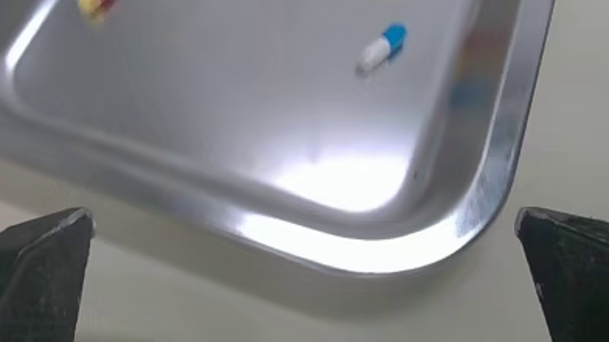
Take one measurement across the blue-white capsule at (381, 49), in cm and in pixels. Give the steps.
Physical size ≈ 2.4 cm
Opposite edges: (359, 70), (405, 28)
Size in the image = √((405 − 359)² + (70 − 28)²) = 62 px
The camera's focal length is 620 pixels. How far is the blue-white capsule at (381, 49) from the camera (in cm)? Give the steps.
Distance = focal length × physical size ÷ size in the image = 620 × 2.4 ÷ 62 = 24.0 cm
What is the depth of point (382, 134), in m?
0.219
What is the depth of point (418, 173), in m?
0.210
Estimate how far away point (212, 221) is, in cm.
17.6
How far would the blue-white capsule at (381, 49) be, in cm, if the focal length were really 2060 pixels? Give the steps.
Distance = focal length × physical size ÷ size in the image = 2060 × 2.4 ÷ 62 = 79.7 cm
